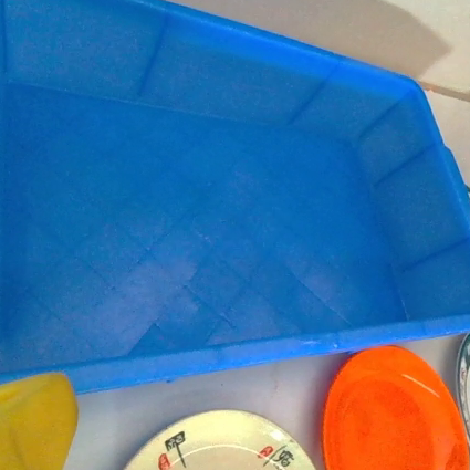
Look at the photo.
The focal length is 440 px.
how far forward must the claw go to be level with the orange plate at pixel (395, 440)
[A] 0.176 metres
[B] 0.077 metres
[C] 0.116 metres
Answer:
A
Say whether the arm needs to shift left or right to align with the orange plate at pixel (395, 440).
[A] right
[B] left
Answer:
A
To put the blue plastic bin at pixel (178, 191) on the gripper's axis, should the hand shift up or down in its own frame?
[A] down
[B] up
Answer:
A
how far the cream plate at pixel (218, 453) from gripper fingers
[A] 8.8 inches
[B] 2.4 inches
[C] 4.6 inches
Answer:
A
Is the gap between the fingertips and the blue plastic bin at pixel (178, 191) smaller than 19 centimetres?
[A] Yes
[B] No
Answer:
B
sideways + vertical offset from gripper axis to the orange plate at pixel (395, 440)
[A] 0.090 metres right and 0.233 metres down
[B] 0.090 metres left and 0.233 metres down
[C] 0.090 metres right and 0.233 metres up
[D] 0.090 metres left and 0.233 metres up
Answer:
A
